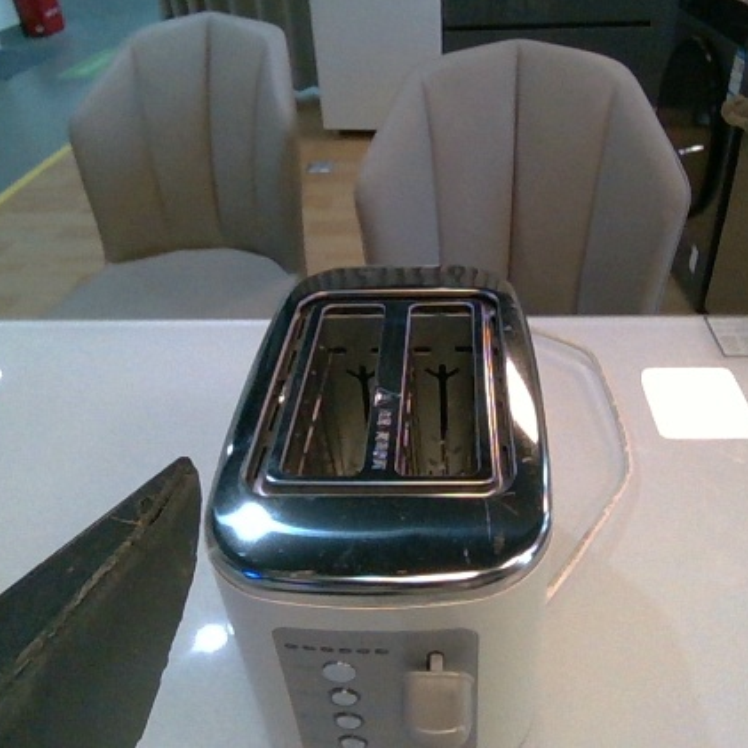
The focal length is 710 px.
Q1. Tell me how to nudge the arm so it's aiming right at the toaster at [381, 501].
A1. Left: 1.2 in and down: 5.5 in.

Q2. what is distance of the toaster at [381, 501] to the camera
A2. 11.6 in.

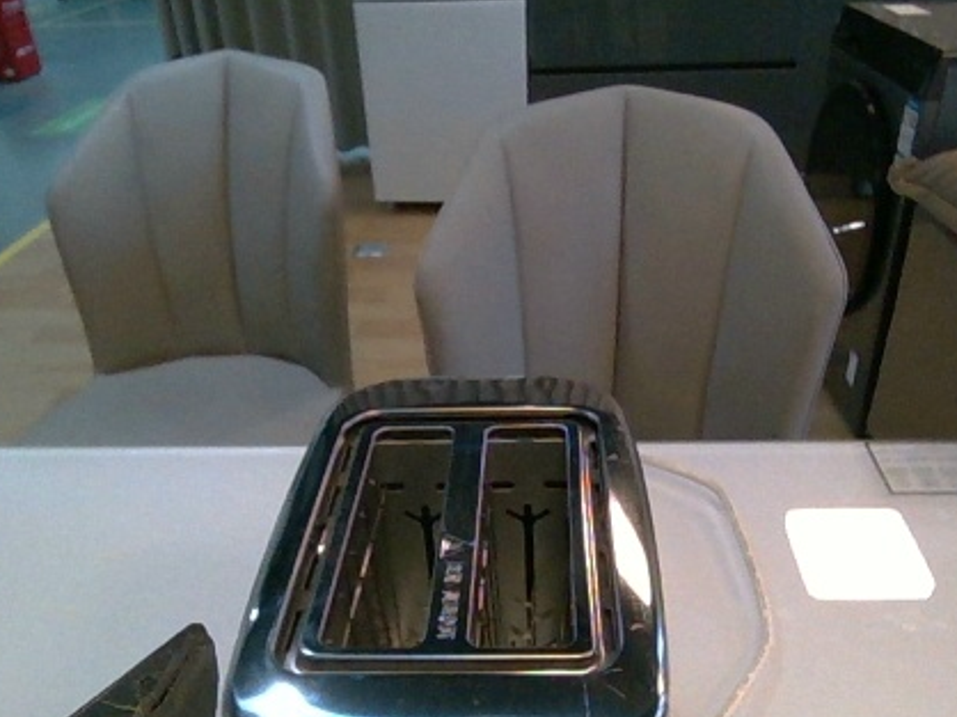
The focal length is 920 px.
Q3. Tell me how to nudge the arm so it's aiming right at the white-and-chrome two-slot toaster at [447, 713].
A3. Left: 1.2 in and down: 5.6 in.

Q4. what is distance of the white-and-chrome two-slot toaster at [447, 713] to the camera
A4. 11.2 in.

